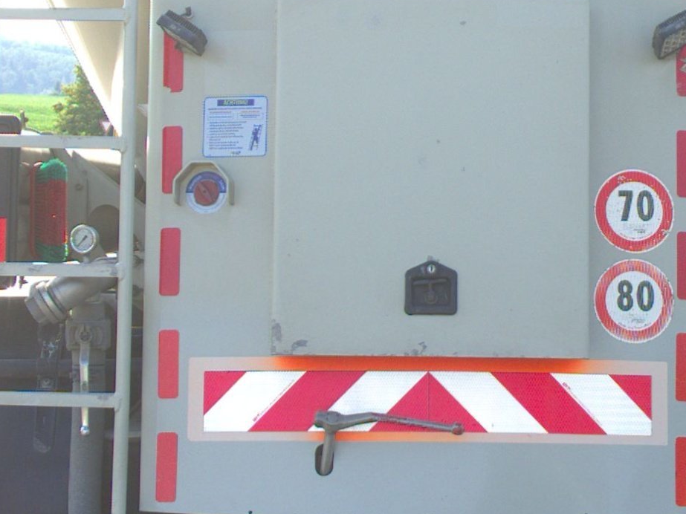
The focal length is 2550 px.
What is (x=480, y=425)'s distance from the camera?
582 centimetres

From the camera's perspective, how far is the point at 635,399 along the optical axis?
5891 mm

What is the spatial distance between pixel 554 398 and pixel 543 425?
0.07 metres

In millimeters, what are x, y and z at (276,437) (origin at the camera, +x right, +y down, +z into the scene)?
(-152, 411, 5852)

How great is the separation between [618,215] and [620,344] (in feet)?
0.99

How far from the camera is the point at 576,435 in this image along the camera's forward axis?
19.3 feet

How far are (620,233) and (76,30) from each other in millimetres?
2189

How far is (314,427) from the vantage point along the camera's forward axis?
583cm

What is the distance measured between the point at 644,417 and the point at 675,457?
0.17 metres

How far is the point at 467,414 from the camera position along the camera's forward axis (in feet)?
19.2

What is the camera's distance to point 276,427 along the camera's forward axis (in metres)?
5.85

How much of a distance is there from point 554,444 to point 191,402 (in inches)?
33.6

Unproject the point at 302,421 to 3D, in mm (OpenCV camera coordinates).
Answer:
(-93, 377, 5879)

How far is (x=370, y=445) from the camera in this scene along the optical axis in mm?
5858

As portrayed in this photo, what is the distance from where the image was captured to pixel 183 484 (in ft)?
19.3

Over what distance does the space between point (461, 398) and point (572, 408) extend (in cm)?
26

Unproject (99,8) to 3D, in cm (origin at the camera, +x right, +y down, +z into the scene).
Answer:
(-67, -68, 700)

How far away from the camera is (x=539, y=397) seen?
5871 millimetres
